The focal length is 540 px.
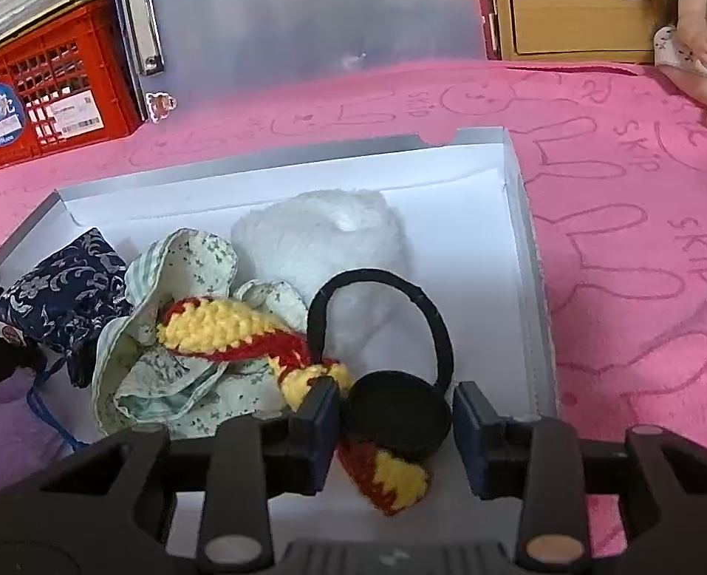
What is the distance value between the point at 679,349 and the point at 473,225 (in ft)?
0.387

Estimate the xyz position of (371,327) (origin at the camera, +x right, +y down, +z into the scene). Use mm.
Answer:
(7, 15, 212)

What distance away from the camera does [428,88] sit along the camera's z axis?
421 mm

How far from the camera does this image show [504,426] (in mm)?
99

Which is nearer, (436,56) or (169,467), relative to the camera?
(169,467)

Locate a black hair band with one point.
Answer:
(440, 329)

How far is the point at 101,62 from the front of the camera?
1.554 feet

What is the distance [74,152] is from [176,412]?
454mm

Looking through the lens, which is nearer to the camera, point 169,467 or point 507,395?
point 169,467

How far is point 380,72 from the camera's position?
1.511ft

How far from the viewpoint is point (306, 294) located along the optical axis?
194 millimetres

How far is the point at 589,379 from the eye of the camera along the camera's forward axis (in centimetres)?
18.6

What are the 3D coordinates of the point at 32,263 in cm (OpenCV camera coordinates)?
(-21.0, -1.3, 31.5)

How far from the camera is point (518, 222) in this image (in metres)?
0.235

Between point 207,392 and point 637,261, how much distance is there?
192 mm

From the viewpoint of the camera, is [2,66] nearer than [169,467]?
No

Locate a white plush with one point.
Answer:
(322, 240)

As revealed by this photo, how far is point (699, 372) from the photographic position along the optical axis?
0.569ft

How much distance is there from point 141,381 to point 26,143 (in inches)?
20.47
